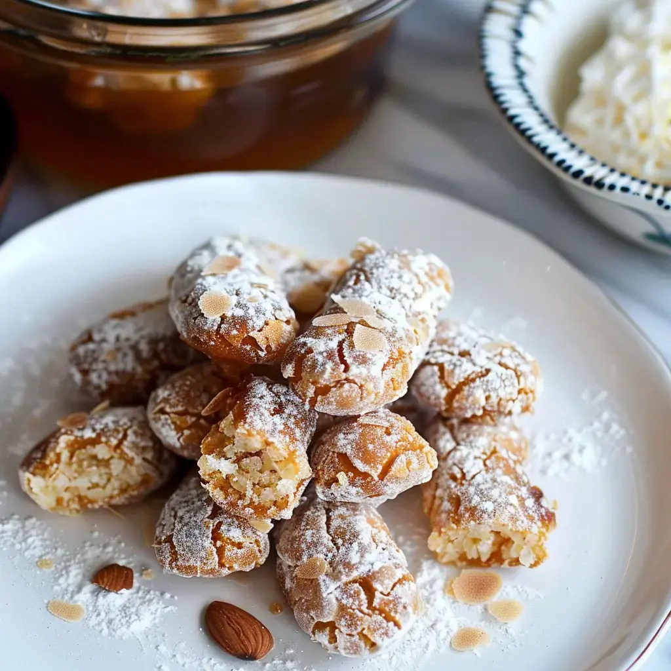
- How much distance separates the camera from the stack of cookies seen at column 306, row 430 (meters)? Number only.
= 0.397
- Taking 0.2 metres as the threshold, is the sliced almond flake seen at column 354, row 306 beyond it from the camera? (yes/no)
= Yes.
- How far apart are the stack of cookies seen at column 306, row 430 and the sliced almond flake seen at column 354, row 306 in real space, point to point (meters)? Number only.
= 0.042
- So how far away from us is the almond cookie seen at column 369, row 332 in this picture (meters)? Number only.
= 0.397
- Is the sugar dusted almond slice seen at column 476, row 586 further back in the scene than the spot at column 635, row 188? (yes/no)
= No.
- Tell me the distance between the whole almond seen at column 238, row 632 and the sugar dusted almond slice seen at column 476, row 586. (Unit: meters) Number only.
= 0.075
